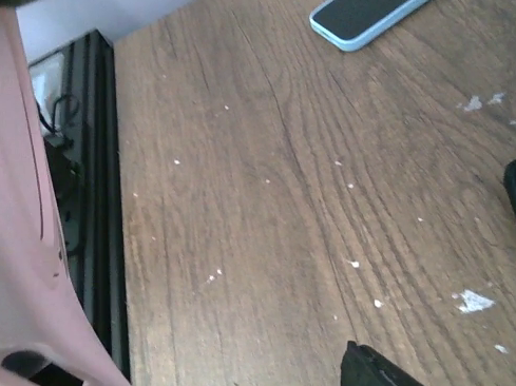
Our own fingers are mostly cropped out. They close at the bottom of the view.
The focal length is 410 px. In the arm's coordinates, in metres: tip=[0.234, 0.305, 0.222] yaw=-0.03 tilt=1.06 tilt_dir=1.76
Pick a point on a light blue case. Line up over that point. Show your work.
Light blue case: pixel (386, 0)
Where the gripper would land: (222, 369)
Gap right in the picture ≈ 0.108 m
Gap up in the picture ≈ 0.380 m
Picture right, in the arm's axes = (cos(yaw), sin(yaw)) = (cos(-0.03), sin(-0.03)) = (1.000, -0.030)
Picture up, in the arm's axes = (-sin(yaw), cos(yaw)) = (0.030, 1.000)
Move = gap right * picture right + gap up * picture up = 0.108 * (1.000, -0.030) + 0.380 * (0.030, 1.000) = (0.119, 0.377) m
Target = tip + move = (0.234, 0.305) + (0.119, 0.377) = (0.353, 0.682) m
Distance to move = sqrt(0.119^2 + 0.377^2) = 0.395 m
Lined up already (within 0.02 m)? 0.395 >= 0.02, so no
